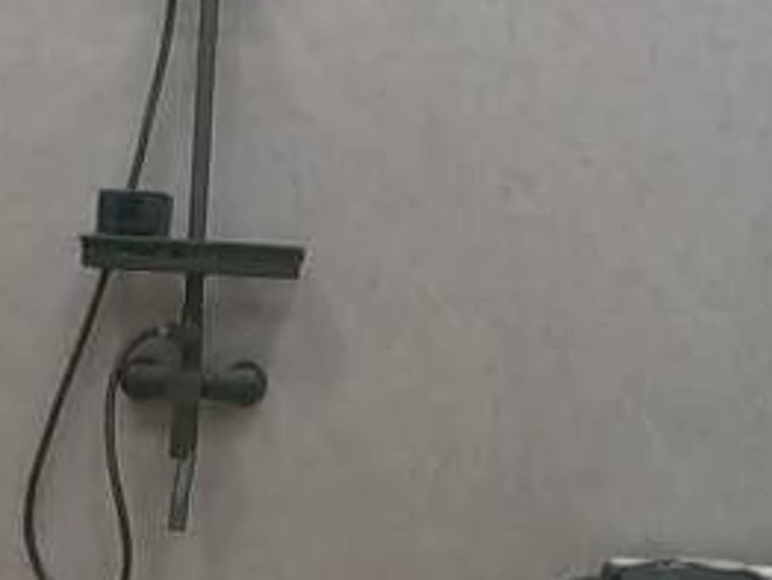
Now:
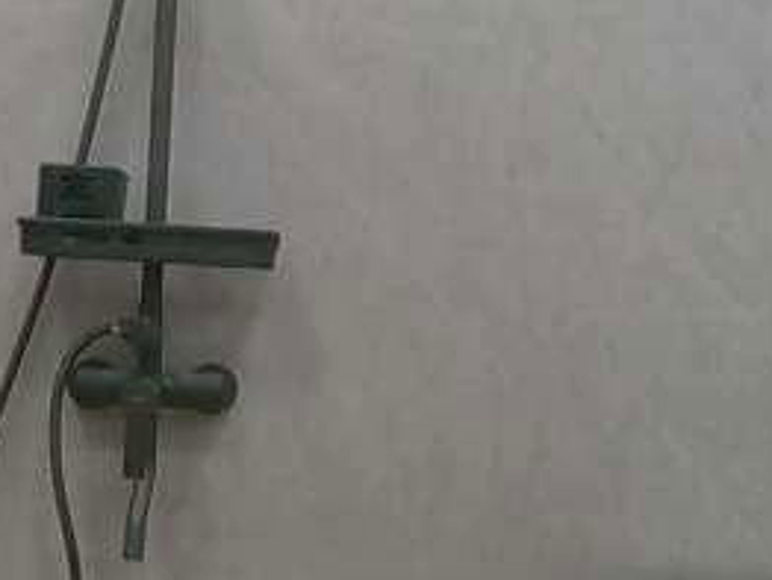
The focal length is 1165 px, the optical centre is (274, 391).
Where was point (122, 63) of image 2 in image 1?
[167, 100]
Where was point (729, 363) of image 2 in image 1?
[698, 361]
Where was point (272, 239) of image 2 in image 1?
[298, 253]
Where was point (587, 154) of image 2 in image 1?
[573, 178]
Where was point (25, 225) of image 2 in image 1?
[85, 241]
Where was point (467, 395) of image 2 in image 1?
[468, 389]
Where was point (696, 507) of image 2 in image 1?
[670, 488]
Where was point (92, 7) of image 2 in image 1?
[142, 52]
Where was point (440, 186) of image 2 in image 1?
[444, 207]
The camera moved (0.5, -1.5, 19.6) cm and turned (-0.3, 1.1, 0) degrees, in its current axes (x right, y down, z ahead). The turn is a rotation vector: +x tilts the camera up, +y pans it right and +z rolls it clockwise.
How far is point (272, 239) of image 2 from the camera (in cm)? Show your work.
Match in image 1: (298, 253)
Lens distortion: small
Without the rotation = (298, 253) rotated by (0.3, -1.1, 0) degrees = (276, 247)
Disparity in y = 247 - 239 = 8 px, too small to triangulate
Depth ≈ 123.6 cm
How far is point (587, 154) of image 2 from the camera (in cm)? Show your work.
Match in image 1: (573, 178)
Lens distortion: small
Without the rotation = (573, 178) rotated by (0.3, -1.1, 0) degrees = (550, 173)
Disparity in x = 550 - 587 = -37 px
Pixels from centre = 550 - 274 = 276 px
Depth = (focal length · move right - pixels from centre · move ahead) / disparity = (1165 · 0.5 - 276 · 19.6) / (-37) = (582.5 - 5409.6) / (-37) = -4827.1 / (-37) = 130.5 cm
